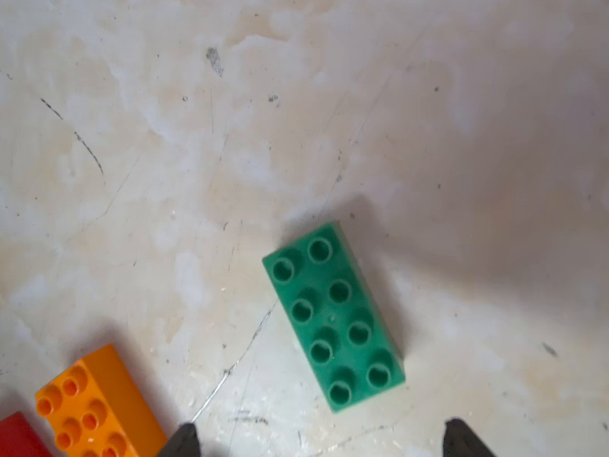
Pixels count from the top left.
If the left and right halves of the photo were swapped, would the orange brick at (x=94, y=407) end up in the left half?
no
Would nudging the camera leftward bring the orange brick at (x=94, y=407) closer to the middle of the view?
yes
